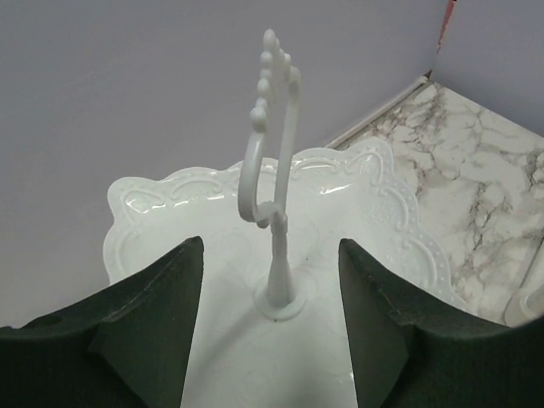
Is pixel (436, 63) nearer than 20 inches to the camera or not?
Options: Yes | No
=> No
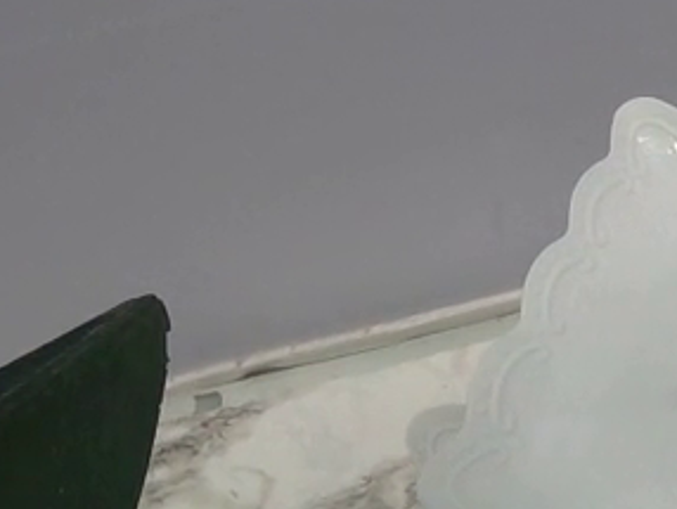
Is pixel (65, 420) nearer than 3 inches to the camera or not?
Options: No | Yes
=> No
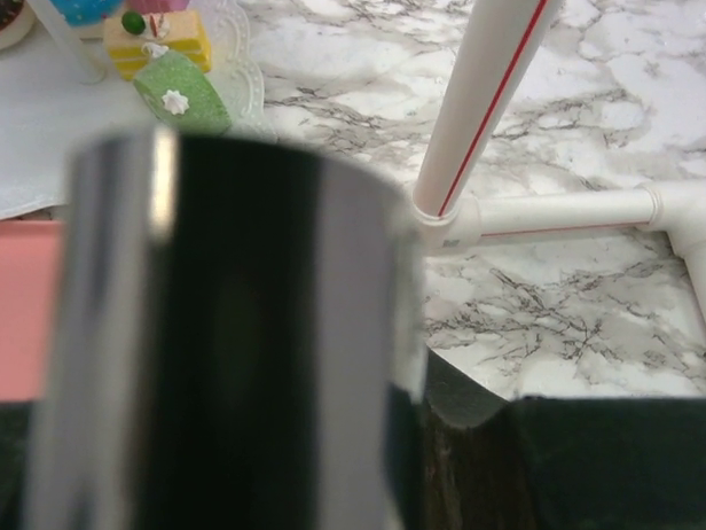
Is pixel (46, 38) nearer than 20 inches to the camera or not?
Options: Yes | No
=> Yes
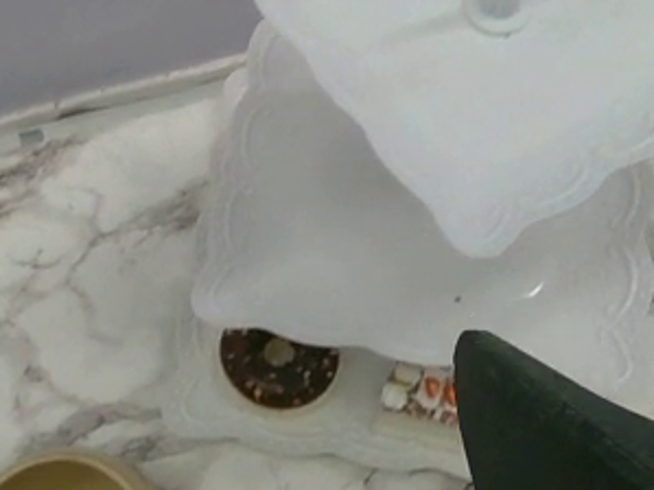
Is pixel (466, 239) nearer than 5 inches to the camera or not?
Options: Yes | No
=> No
